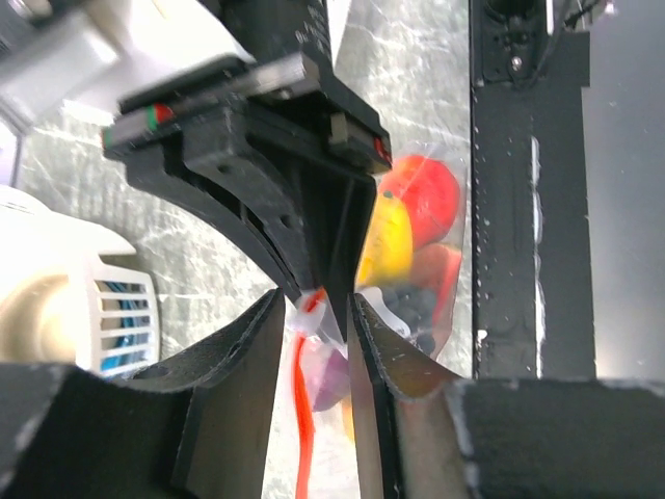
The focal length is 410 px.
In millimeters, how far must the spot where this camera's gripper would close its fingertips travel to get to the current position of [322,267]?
22

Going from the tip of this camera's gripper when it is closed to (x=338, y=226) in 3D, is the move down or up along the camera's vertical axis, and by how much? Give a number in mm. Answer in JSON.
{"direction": "up", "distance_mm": 29}

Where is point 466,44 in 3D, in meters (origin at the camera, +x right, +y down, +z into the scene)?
(0.165, -0.255, 0.495)

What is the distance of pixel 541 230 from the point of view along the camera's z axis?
449 mm

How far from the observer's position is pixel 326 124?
5.95 inches

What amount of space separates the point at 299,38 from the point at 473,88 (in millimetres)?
410

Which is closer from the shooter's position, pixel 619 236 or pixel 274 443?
pixel 619 236

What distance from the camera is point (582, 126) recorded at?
1.473ft

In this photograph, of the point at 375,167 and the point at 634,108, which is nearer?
the point at 375,167

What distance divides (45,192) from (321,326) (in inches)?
26.26

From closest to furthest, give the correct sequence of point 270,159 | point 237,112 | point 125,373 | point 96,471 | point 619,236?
point 96,471 → point 237,112 → point 270,159 → point 619,236 → point 125,373

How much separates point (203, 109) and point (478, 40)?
0.479 m

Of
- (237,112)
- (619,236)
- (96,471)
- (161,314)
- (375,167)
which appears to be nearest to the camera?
(96,471)

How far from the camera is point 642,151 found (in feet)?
1.416

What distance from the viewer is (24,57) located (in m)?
0.088

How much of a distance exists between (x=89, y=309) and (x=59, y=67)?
15.67 inches

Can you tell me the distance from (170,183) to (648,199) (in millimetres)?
490

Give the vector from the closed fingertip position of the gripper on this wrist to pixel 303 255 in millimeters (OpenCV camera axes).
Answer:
(-5, -16, 8)

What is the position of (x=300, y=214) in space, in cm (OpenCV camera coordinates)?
(-1.1, -1.3, 14.4)

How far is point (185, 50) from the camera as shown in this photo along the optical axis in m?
0.110

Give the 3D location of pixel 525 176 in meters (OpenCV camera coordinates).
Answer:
(0.221, -0.086, 0.461)

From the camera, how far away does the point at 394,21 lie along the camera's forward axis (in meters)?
0.521

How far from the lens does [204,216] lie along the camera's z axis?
0.495 feet

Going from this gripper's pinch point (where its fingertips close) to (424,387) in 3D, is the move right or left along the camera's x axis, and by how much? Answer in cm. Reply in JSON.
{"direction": "right", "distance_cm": 2.2}

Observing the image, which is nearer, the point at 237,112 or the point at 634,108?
the point at 237,112

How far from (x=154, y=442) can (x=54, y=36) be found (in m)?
0.089

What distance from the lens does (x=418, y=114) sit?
50.2 centimetres
